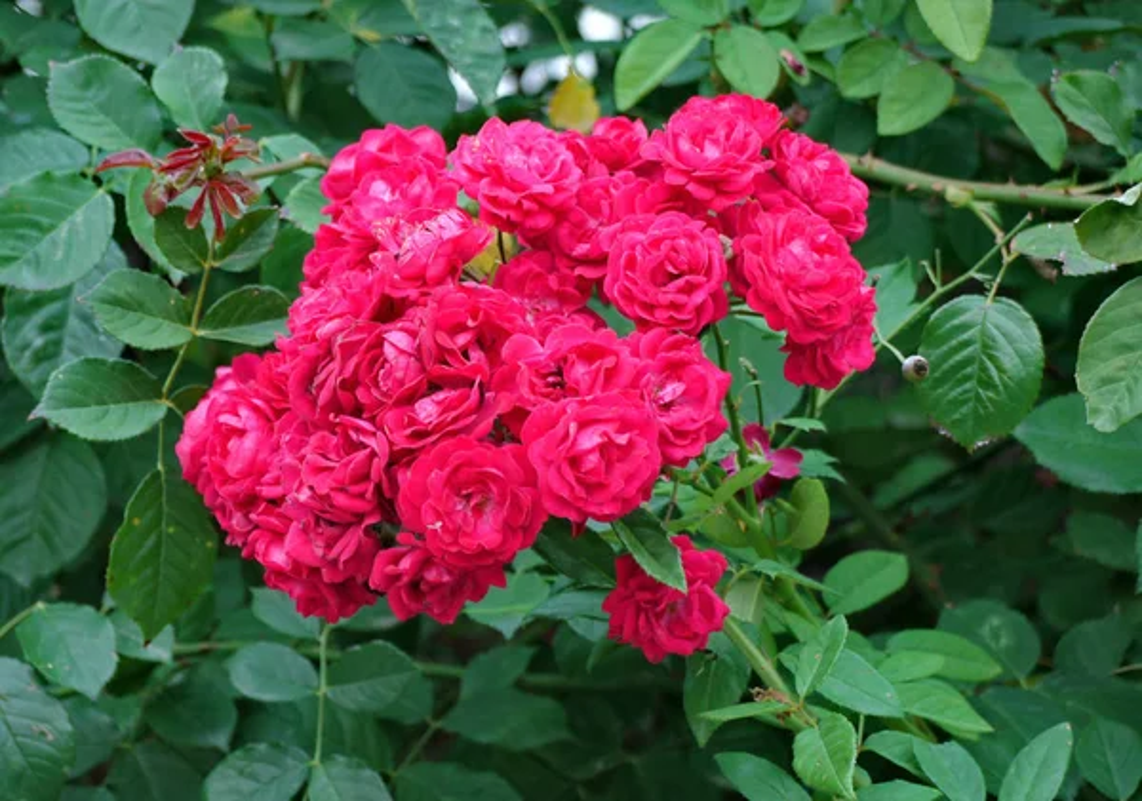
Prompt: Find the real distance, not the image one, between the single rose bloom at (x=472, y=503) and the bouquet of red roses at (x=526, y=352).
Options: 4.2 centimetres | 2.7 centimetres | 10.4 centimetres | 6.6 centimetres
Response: 4.2 centimetres

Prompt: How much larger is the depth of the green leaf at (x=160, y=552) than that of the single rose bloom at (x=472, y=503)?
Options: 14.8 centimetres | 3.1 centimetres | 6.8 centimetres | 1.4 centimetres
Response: 14.8 centimetres

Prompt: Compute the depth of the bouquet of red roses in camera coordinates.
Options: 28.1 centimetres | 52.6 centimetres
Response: 52.6 centimetres

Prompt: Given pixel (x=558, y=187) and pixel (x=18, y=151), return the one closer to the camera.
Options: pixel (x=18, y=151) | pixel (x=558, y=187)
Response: pixel (x=558, y=187)

